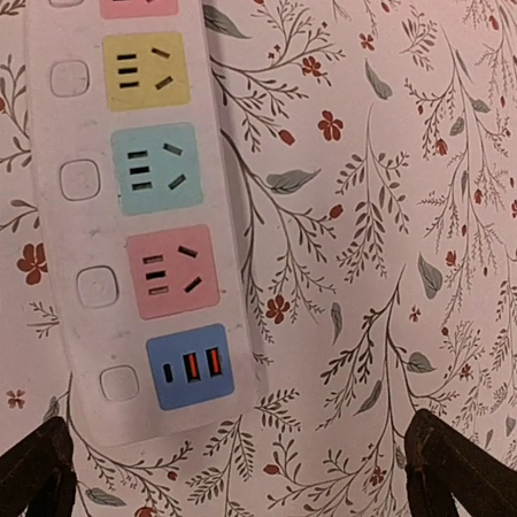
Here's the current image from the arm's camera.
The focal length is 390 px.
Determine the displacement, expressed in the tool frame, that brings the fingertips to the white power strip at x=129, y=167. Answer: 4.1cm left, 5.1cm up and 8.3cm forward
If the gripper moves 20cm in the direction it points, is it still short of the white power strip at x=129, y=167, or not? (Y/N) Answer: N
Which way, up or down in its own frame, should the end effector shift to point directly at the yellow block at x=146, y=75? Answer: Up
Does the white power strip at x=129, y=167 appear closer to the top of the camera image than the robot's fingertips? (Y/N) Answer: Y
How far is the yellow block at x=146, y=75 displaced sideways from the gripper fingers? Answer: 3.6cm left
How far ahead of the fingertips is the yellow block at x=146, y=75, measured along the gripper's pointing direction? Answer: Approximately 9.9cm
